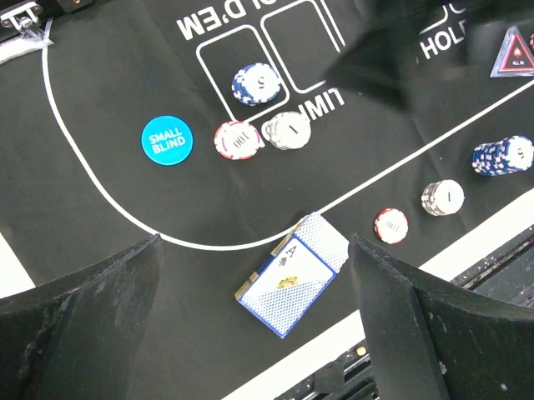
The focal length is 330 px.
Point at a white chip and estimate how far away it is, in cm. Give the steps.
Location: (288, 130)
Opposite edges: (261, 130), (310, 130)
Apparent span = 310 - 261 = 49 px
Actual span ≈ 5.3 cm
Depth = focal length * actual span / apparent span = 330 * 5.3 / 49 = 35.7 cm
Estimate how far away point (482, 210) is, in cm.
41.6
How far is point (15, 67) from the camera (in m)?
0.305
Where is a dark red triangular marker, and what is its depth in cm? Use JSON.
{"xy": [516, 52], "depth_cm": 41.8}
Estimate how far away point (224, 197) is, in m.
0.347
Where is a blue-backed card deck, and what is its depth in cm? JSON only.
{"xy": [292, 275], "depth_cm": 34.0}
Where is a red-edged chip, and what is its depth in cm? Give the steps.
Location: (236, 139)
Opposite edges: (214, 140), (261, 140)
Apparent span = 261 - 214 = 47 px
Actual span ≈ 5.0 cm
Depth = focal length * actual span / apparent span = 330 * 5.0 / 47 = 35.1 cm
